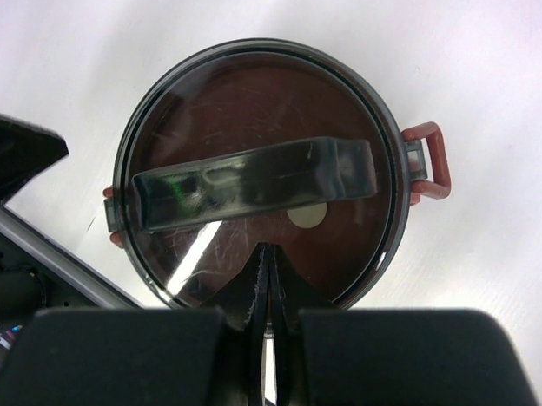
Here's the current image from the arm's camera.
Is the spot at x=29, y=377 nearer the camera than the spot at x=358, y=64 is?
yes
Depth reading at the spot at x=135, y=291?
That's 37.3 cm.
Can you tell how far the spot at x=385, y=237 is from the camera?
Maybe 14.8 cm.
What is the depth value of the spot at x=473, y=22?
Its depth is about 30.2 cm.
